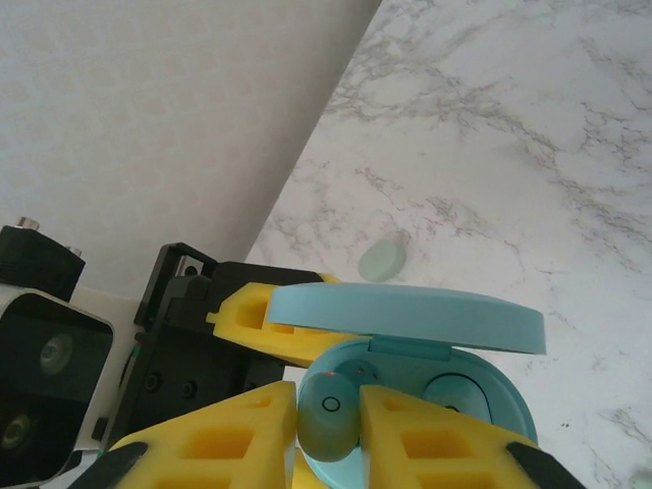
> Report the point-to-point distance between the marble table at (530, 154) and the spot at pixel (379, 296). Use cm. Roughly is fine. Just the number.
42
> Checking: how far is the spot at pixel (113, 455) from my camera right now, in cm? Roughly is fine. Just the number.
6
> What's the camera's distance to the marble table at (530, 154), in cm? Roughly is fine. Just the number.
43
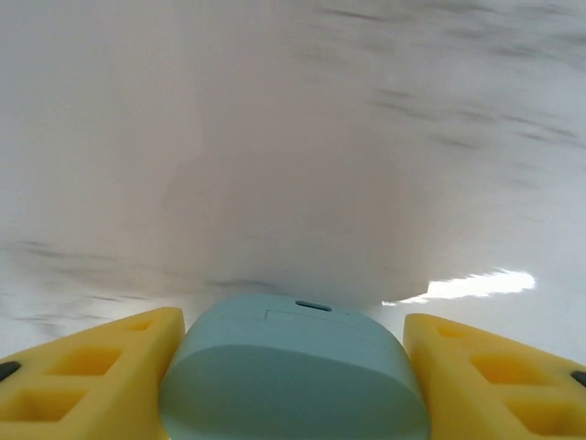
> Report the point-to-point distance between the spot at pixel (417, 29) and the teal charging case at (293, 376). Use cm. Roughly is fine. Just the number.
7
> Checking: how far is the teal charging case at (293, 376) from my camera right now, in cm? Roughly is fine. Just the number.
6
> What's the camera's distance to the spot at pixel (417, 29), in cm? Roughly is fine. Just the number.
7
